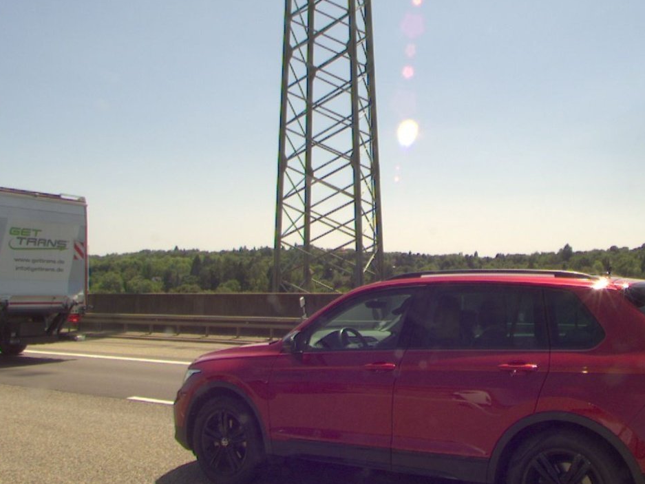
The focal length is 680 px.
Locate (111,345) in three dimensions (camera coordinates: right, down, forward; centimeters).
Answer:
(-600, 288, 1982)

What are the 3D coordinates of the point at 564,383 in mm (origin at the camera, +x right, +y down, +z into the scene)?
(1402, 780, 3761)

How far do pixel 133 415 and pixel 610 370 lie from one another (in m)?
6.46

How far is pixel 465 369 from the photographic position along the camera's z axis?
13.5 ft

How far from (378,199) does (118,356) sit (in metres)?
37.3

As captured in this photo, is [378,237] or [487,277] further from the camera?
[378,237]

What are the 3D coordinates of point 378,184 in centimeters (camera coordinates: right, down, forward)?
(445, -428, 5229)

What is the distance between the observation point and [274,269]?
48.4 m

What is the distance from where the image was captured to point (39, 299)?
1550 centimetres

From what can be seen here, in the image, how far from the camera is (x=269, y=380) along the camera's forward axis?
16.5 feet

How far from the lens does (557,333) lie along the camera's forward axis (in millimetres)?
3933

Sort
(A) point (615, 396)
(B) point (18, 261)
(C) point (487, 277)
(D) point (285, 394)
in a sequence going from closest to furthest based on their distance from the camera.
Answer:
(A) point (615, 396) → (C) point (487, 277) → (D) point (285, 394) → (B) point (18, 261)

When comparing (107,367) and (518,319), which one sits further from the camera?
(107,367)

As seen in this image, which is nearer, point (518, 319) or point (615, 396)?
point (615, 396)

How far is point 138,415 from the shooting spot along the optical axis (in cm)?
858

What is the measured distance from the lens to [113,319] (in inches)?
945

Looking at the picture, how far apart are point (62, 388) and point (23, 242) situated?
5.35 metres

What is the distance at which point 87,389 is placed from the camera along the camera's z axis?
428 inches

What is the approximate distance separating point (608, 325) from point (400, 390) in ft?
4.46

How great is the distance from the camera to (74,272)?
636 inches

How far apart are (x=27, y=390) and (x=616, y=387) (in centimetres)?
960

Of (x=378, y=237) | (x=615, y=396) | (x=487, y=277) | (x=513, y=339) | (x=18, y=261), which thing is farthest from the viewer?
(x=378, y=237)

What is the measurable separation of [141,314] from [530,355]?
2062 centimetres
